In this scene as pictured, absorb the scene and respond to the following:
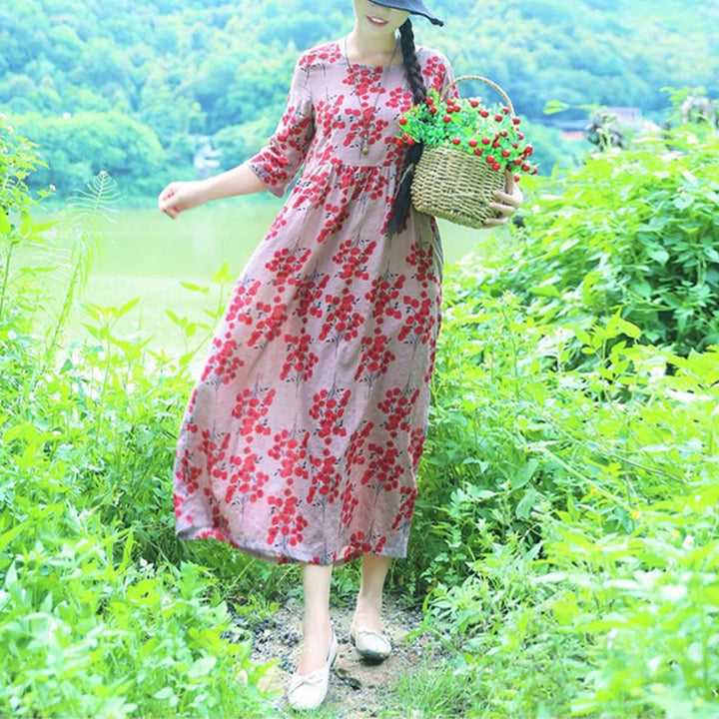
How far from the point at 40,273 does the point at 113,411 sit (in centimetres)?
33

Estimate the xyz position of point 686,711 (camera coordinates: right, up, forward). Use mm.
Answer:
(287, -309, 1043)

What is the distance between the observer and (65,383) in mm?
2041

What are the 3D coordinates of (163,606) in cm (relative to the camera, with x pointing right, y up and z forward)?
(-26, -32, 155)

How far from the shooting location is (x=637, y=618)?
1.16 metres

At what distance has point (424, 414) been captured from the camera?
6.25 ft

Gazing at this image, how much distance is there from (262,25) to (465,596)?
353cm

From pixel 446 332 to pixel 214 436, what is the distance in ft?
1.95

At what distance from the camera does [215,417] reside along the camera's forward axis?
1.82 metres

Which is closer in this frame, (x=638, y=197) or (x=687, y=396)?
(x=687, y=396)

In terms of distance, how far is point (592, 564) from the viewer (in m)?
1.47

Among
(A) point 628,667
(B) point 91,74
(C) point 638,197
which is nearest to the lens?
(A) point 628,667

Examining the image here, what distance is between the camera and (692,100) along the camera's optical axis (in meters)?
3.90

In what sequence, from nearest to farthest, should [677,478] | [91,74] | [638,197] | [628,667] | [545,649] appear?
[628,667] → [545,649] → [677,478] → [638,197] → [91,74]

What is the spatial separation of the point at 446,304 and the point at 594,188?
48 centimetres

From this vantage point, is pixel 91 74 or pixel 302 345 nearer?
pixel 302 345

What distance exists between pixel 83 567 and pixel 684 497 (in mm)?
770

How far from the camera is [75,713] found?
1.22 m

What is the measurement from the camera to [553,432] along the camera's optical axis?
1965mm

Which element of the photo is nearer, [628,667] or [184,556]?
[628,667]

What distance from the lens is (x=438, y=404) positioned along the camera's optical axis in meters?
2.16

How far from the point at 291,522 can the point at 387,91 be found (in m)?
0.66

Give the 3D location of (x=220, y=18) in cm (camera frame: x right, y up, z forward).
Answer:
(-56, 138, 480)
